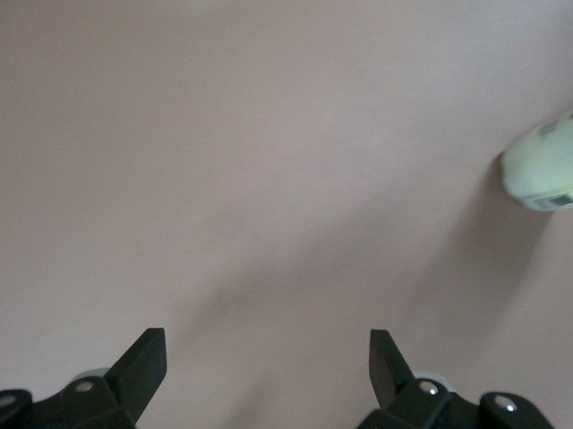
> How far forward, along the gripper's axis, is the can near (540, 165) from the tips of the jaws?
122 mm
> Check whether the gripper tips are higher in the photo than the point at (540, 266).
no
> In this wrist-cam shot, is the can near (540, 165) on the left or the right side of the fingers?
right
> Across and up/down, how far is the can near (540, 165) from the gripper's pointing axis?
212 mm to the right, 94 mm up
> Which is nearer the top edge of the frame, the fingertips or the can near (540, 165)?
the can near (540, 165)
